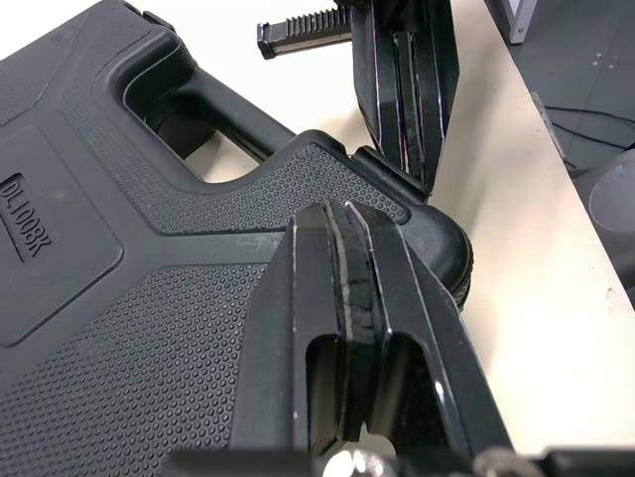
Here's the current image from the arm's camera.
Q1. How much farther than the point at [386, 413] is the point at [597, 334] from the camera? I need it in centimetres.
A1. 7.1

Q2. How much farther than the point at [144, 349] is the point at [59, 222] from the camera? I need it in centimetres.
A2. 3.0

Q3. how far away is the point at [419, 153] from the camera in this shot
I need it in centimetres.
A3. 13.4

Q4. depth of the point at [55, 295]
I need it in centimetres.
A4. 11.7

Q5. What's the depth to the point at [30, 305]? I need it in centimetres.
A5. 11.7

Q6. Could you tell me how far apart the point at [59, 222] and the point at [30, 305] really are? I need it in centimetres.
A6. 3.0

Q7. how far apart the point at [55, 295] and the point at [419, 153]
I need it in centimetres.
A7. 12.5

